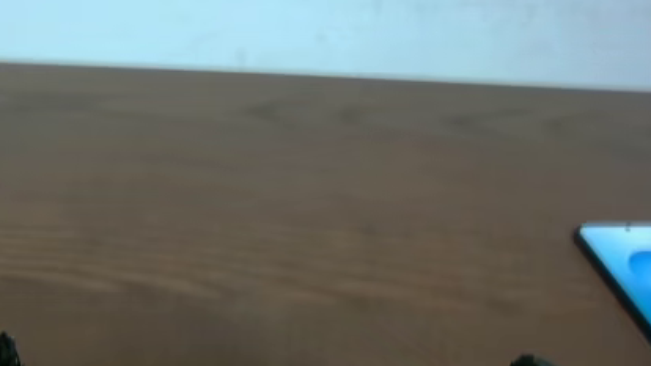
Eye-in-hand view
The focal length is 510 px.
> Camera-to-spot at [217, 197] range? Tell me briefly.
I'd estimate 38.4cm.
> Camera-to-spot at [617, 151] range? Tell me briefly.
I'd estimate 49.9cm.
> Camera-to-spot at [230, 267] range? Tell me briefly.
I'd estimate 32.2cm.
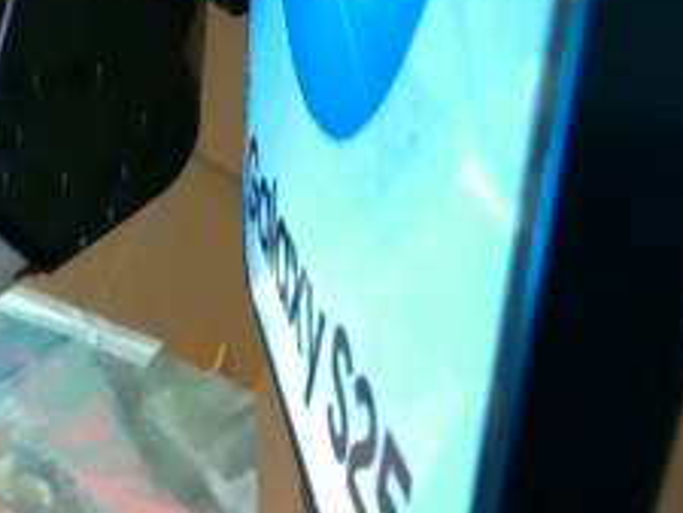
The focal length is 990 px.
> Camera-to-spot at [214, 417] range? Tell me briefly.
I'd estimate 107.0cm.
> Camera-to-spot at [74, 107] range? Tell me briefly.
I'd estimate 21.4cm.
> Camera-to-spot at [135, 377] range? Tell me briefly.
I'd estimate 103.7cm.
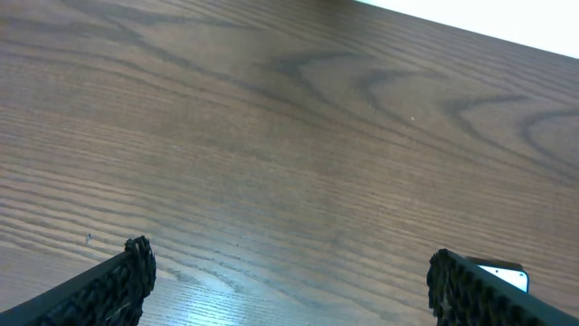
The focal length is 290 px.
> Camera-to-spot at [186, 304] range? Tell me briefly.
I'd estimate 30.3cm.
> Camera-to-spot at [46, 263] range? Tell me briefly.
I'd estimate 29.7cm.
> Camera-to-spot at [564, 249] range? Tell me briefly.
I'd estimate 34.0cm.
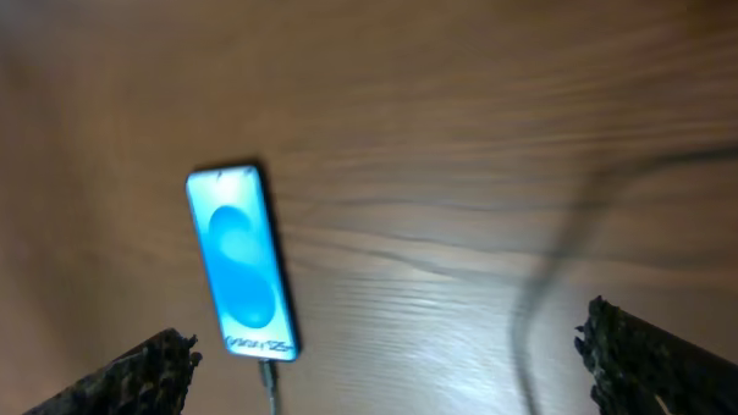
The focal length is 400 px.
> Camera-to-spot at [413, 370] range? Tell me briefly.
I'd estimate 28.5cm.
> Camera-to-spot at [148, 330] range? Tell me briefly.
I'd estimate 39.1cm.
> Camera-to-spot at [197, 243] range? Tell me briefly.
I'd estimate 33.7cm.
